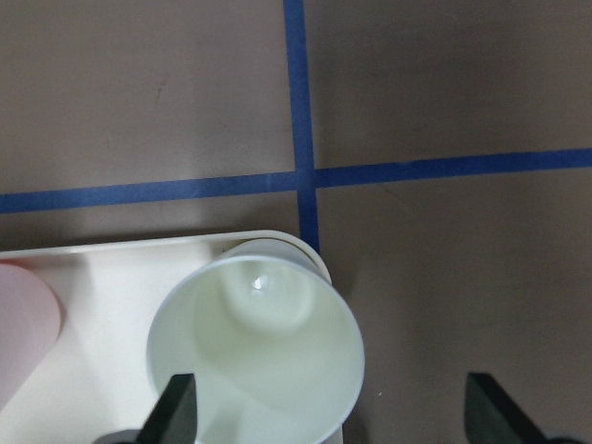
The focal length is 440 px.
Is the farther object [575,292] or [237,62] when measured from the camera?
[575,292]

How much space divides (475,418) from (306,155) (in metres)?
0.14

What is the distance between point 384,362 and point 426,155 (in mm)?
117

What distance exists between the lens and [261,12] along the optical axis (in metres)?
0.21

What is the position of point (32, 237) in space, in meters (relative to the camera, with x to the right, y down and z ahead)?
(-0.137, 0.008, 0.232)

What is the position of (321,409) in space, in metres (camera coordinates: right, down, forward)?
(0.010, 0.075, 0.176)

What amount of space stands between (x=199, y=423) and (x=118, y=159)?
13.4cm

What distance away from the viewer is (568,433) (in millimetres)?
258

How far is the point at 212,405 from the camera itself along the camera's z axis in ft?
0.60

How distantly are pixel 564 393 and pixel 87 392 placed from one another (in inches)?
10.76

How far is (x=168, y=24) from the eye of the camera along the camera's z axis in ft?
0.71

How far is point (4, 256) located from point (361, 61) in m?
0.20

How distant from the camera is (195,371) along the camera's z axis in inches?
7.55

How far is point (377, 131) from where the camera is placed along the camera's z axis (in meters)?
0.23

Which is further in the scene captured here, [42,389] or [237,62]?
[42,389]

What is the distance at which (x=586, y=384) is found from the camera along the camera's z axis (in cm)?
25.4

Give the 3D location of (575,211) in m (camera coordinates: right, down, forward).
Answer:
(0.150, -0.006, 0.236)

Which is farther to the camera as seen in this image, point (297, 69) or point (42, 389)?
point (42, 389)

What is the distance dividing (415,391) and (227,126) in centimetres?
18.0

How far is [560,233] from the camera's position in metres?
0.24

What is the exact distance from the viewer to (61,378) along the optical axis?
0.24 m
